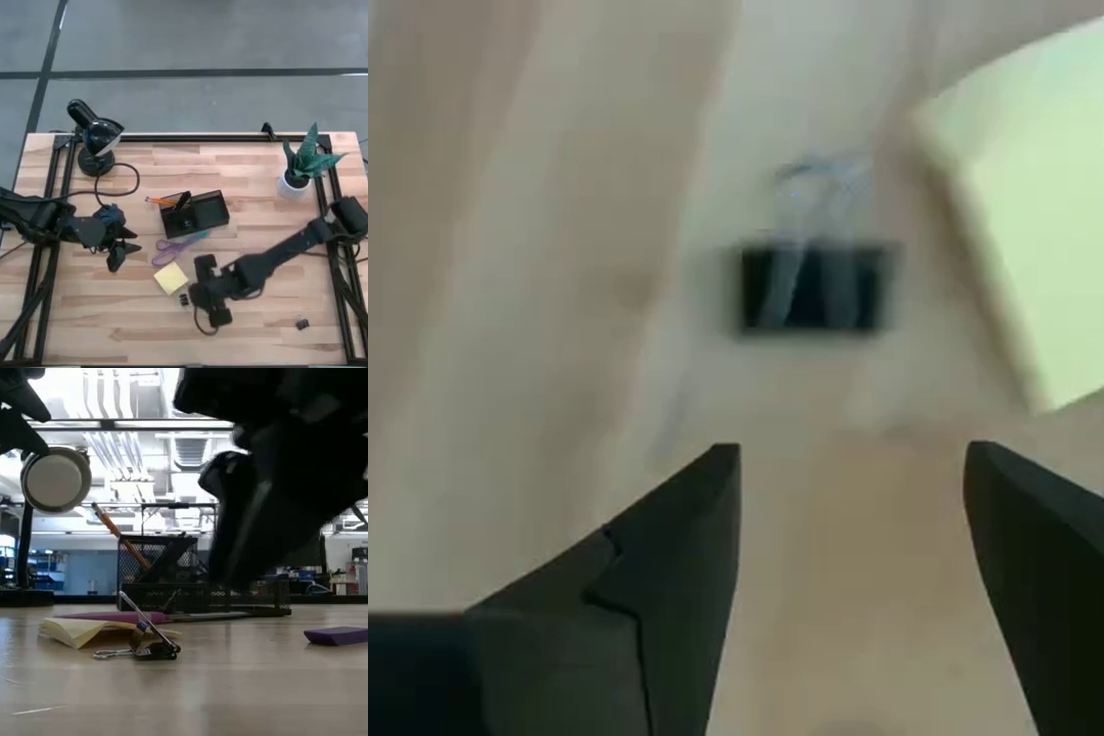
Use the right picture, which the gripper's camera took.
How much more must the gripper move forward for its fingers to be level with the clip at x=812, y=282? 5 centimetres.
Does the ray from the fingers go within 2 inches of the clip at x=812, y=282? yes
